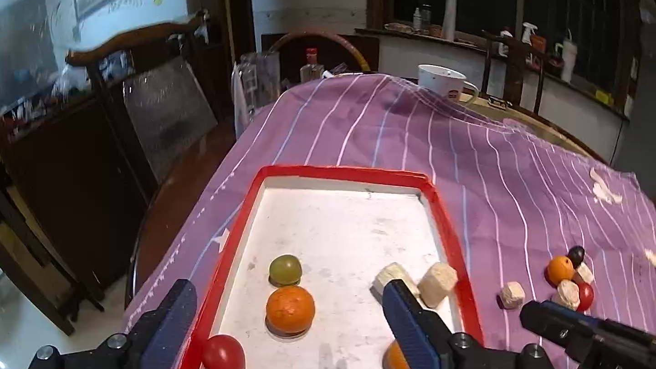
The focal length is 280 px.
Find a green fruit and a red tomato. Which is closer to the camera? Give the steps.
Green fruit: at (285, 269), depth ≈ 22.4 cm
Red tomato: at (223, 356), depth ≈ 16.2 cm
Compare the depths: 16.2 < 22.4
Closer to the camera: red tomato
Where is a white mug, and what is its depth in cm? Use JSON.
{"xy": [442, 81], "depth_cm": 43.1}
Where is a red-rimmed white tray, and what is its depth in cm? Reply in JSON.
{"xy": [340, 172], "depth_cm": 31.8}
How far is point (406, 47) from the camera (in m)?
1.32
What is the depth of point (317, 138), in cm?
38.2
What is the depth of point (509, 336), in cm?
16.5
